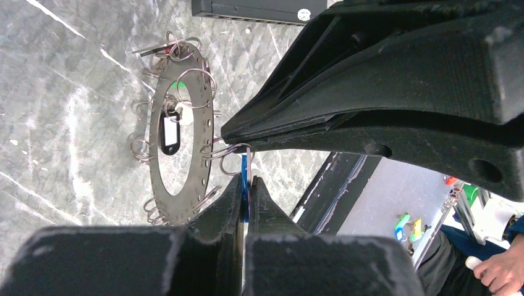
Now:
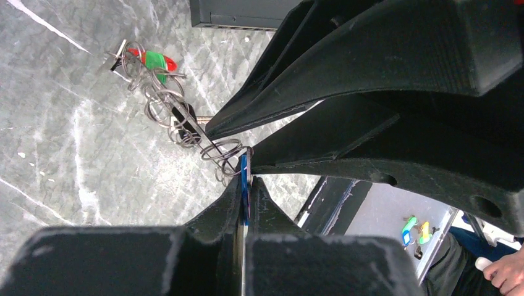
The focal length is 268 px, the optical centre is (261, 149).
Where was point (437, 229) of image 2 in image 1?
[429, 226]
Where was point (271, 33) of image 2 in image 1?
[272, 25]
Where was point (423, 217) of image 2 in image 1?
[416, 215]
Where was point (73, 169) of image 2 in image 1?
[67, 159]
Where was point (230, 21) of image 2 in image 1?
[232, 12]
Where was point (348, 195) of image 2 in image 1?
[344, 191]
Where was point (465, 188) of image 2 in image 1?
moved
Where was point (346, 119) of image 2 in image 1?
moved
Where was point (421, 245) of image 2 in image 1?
[413, 242]
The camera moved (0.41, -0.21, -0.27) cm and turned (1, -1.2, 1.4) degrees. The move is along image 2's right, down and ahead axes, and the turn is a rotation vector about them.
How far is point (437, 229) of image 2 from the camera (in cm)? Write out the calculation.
Same point in image 1: (429, 226)
Lens distortion: small
Corrected for the turn = (429, 226) rotated by (-1, 1.2, -1.4) degrees = (440, 228)
Shift in x = 440 - 437 = 3 px, too small to triangulate
Depth ≈ 71.9 cm
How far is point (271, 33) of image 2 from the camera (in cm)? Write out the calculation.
Same point in image 1: (272, 25)
Lens distortion: small
Corrected for the turn = (272, 25) rotated by (-1, 1.2, -1.4) degrees = (275, 30)
Shift in x = 275 - 271 = 4 px, too small to triangulate
Depth ≈ 31.5 cm
